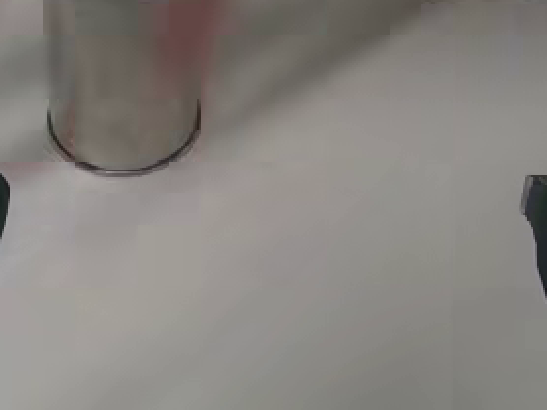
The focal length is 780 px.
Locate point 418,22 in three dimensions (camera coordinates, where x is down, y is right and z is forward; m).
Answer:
(-0.078, 0.061, 0.331)

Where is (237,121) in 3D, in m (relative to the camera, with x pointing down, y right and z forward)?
(-0.031, -0.014, 0.286)

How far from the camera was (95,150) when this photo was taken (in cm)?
26.5

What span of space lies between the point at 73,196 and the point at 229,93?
0.237ft

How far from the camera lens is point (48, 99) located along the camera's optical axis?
11.17 inches

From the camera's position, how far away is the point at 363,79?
0.30 metres

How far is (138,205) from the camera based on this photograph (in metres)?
0.26

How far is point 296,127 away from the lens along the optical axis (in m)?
0.29

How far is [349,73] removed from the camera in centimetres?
30.6

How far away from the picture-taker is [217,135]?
281 mm

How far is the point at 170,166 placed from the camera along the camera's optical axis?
0.892 ft

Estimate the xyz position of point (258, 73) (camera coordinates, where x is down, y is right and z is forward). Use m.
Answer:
(-0.051, -0.006, 0.301)

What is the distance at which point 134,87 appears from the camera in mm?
246
